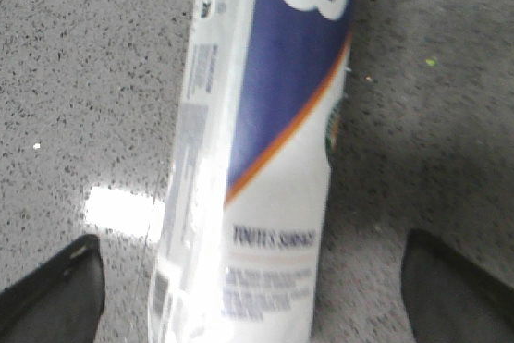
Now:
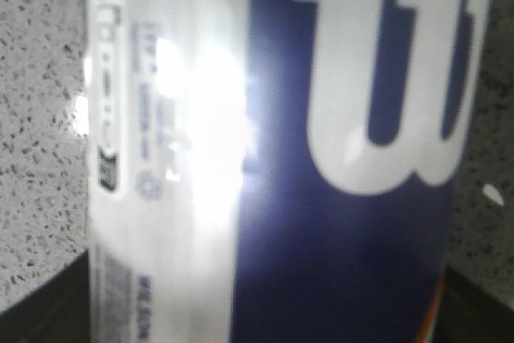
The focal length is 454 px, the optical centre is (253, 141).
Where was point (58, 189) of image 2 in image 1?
[156, 97]
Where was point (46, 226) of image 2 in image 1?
[145, 121]
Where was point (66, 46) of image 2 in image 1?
[173, 18]
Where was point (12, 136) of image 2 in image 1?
[135, 67]
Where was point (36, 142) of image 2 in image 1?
[148, 70]
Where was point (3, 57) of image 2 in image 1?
[137, 24]
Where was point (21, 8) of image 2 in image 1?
out of view
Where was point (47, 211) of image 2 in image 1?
[147, 111]
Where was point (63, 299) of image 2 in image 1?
on the gripper
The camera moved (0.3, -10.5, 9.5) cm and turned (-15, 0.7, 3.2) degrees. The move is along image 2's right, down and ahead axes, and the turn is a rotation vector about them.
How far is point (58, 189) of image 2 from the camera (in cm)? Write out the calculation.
Match in image 1: (156, 97)
Lens distortion: small
Corrected for the turn = (156, 97) rotated by (15, -0.7, -3.2) degrees = (138, -23)
Parallax in y = -23 - 189 = -212 px
Pixels from centre = -23 - 141 = -164 px
Depth = (focal length * move down - pixels from centre * move ahead) / parallax = (454 * (-10.5) - (-164) * 9.5) / (-212) = (-4767 - (-1558)) / (-212) = -3209 / (-212) = 15.1 cm
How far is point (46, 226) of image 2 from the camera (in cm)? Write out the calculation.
Match in image 1: (145, 121)
Lens distortion: small
Corrected for the turn = (145, 121) rotated by (15, -0.7, -3.2) degrees = (130, 4)
Parallax in y = 4 - 226 = -222 px
Pixels from centre = 4 - 141 = -137 px
Depth = (focal length * move down - pixels from centre * move ahead) / parallax = (454 * (-10.5) - (-137) * 9.5) / (-222) = (-4767 - (-1301.5)) / (-222) = -3465.5 / (-222) = 15.6 cm
